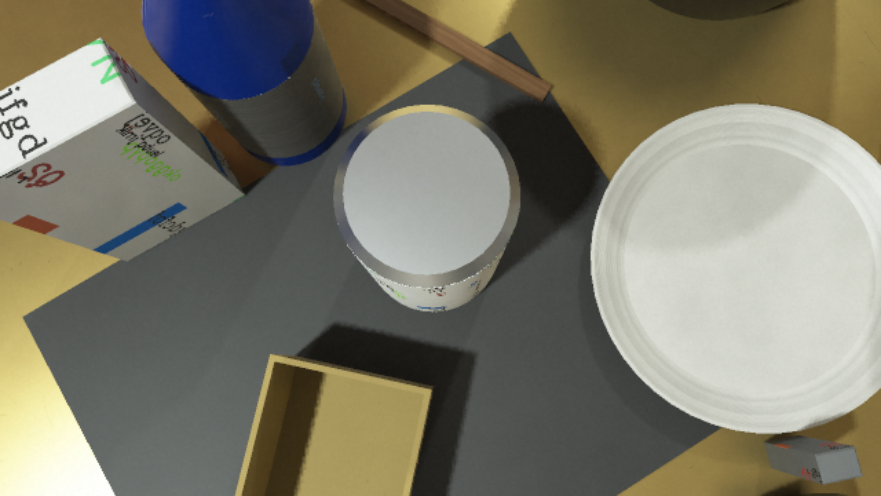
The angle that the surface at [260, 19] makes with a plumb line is 29 deg.
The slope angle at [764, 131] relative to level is 27 deg.
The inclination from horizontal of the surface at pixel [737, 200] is 0 deg.
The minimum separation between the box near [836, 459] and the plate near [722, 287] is 0.4 centimeters.
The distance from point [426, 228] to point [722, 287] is 18.7 centimeters.
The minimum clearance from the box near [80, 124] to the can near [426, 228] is 6.7 centimeters.
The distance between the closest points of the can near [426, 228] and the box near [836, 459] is 15.4 centimeters.
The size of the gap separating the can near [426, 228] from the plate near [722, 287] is 4.4 centimeters.
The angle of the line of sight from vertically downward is 9 deg.
